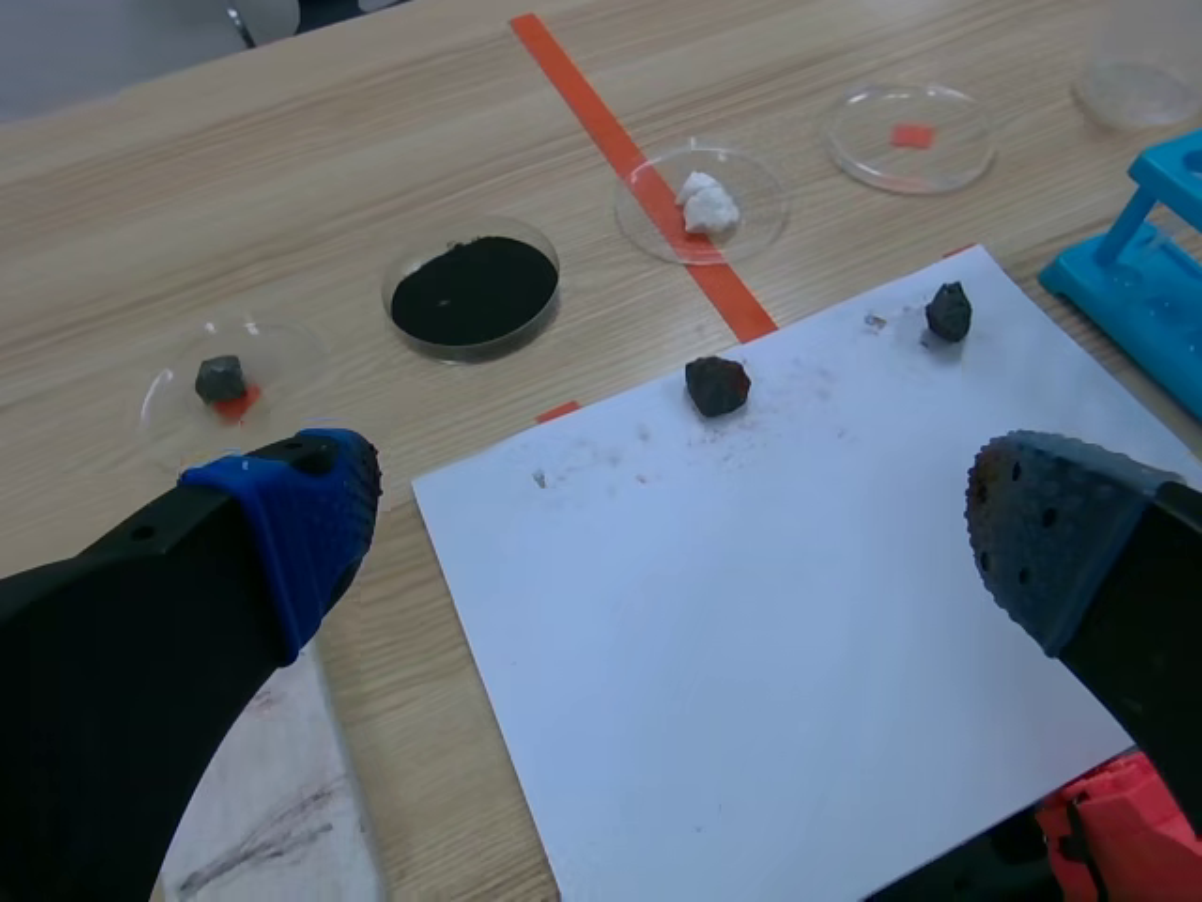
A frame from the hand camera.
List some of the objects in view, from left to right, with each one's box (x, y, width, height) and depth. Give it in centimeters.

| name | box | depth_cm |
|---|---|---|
| clear petri dish | [139, 318, 190, 154] | 36.3 |
| dark rock | [195, 355, 53, 49] | 33.7 |
| red plastic part | [212, 385, 49, 40] | 34.9 |
| clear petri dish | [381, 216, 179, 147] | 37.6 |
| white paper sheet | [415, 248, 785, 654] | 27.5 |
| clear petri dish | [614, 139, 173, 126] | 40.0 |
| white rock | [684, 184, 56, 51] | 38.1 |
| dark rock | [686, 357, 65, 60] | 32.2 |
| clear petri dish | [823, 85, 172, 109] | 42.2 |
| red plastic part | [890, 124, 45, 26] | 42.2 |
| dark rock | [926, 282, 47, 60] | 33.2 |
| red plastic part | [1037, 754, 165, 148] | 20.5 |
| clear petri dish | [1074, 62, 128, 68] | 42.4 |
| clear plastic cup | [1076, 0, 126, 128] | 42.6 |

